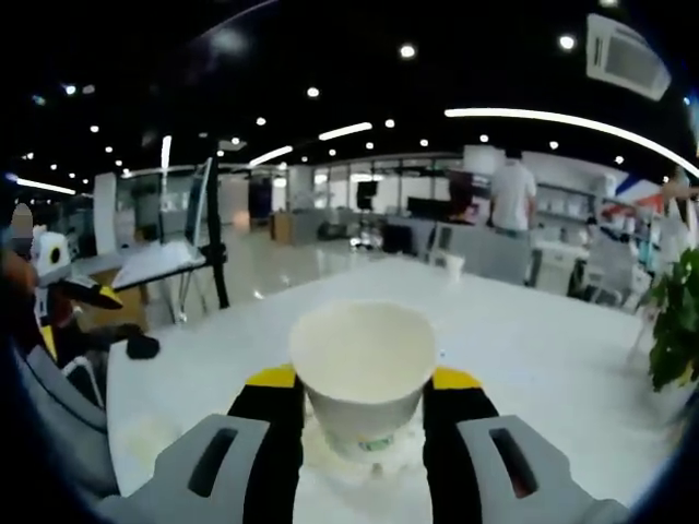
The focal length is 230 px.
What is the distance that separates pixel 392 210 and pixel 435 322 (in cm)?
537.1

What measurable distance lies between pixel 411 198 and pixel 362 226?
1.39 m

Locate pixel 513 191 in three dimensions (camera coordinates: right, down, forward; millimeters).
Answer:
(1449, -702, 1759)

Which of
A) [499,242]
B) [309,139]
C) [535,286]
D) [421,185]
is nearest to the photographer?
[499,242]

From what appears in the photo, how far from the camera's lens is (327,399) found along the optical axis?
2.92 inches

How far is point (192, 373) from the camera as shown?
0.984 ft

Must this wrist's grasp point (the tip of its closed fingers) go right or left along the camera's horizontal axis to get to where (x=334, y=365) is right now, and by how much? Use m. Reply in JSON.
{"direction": "left", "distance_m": 0.021}

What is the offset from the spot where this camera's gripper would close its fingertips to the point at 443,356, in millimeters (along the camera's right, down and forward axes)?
(152, 122, 280)

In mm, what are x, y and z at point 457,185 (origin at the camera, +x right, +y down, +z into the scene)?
(1210, -1014, 2603)

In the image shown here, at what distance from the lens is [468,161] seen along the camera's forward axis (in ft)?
14.25

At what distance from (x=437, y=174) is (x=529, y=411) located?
576.2 centimetres

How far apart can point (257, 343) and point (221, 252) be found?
369 millimetres

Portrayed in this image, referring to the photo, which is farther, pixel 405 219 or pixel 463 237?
pixel 405 219

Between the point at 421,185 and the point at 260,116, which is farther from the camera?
the point at 421,185

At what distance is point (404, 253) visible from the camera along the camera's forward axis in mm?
4326

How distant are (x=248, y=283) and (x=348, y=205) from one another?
356.4cm

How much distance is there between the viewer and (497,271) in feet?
3.47

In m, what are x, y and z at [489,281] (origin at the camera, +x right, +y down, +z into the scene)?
(0.539, 0.064, 0.859)

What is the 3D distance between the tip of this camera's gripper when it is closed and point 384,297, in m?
0.57

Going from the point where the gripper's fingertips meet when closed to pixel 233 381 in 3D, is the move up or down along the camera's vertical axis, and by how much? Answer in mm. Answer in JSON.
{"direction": "down", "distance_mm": 139}

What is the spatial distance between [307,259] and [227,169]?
3769 millimetres

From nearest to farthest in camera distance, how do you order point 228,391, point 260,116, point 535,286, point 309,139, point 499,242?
point 228,391 < point 499,242 < point 535,286 < point 260,116 < point 309,139

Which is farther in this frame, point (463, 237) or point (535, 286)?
point (535, 286)

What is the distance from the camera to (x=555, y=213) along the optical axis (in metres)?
3.27

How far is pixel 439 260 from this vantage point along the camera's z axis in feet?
6.77

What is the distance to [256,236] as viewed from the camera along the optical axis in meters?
6.07

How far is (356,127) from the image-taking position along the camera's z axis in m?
3.86
